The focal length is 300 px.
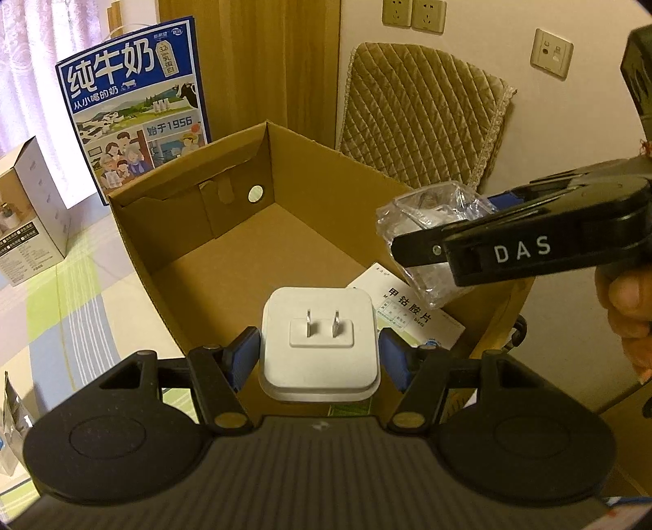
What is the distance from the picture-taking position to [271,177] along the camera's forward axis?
16.07 inches

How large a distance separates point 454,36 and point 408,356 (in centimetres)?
72.1

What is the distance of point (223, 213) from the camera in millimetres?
377

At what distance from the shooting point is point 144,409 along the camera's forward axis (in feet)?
0.187

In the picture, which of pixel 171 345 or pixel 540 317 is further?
pixel 540 317

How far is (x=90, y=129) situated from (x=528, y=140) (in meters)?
0.844

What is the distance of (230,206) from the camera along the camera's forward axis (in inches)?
14.99

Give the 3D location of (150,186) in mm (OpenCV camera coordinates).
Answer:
(-182, -79, 279)

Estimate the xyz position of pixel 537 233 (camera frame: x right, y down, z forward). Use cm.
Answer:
(6.6, -0.9, 7.7)

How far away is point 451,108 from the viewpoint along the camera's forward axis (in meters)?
0.564

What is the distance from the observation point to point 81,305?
306 millimetres

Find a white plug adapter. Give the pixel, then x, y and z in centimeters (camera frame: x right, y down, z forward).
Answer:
(319, 340), at (-0.2, 3.7, 14.0)

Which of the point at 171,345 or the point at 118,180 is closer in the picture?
the point at 171,345

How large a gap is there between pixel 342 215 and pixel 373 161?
51.0 centimetres

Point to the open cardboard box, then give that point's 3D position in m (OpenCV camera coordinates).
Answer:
(195, 253), at (-0.163, -0.010, 0.370)

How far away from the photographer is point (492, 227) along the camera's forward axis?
0.090m

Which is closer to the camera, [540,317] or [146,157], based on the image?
[146,157]

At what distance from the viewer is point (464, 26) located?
46.8 cm

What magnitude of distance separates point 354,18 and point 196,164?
684 mm
